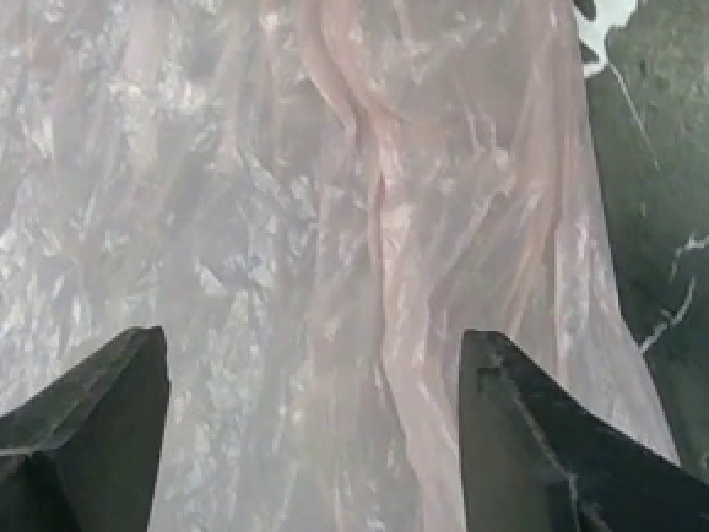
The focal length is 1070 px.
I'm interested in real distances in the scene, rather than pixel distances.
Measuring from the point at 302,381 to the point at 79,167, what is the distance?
97 millimetres

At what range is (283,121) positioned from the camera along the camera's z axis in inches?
11.89

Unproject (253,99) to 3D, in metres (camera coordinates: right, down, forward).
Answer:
(-0.029, -0.049, 0.310)

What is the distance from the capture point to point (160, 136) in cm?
32.6

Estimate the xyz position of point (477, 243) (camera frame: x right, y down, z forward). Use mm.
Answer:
(31, -6, 268)

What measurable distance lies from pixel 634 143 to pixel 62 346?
17.4cm

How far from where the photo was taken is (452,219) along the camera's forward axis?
0.270 metres

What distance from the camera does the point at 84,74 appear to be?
0.326 m

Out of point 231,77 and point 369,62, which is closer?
point 369,62

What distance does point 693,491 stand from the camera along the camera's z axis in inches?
3.47

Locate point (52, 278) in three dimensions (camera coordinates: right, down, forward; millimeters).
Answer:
(-95, 4, 336)

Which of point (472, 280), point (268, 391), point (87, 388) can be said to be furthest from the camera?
point (268, 391)

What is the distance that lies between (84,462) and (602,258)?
0.673 ft

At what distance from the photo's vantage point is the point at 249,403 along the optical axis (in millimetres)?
329

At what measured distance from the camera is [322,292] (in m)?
0.315

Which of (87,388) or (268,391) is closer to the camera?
(87,388)

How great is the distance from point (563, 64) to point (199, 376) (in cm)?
14.6

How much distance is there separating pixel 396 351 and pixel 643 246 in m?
0.073

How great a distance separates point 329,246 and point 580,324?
0.078 meters

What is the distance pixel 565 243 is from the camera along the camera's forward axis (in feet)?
0.881

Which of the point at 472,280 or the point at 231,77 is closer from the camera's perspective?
the point at 472,280

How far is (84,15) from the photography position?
32.2 centimetres

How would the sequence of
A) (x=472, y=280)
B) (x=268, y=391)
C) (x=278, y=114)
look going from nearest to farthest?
(x=472, y=280), (x=278, y=114), (x=268, y=391)
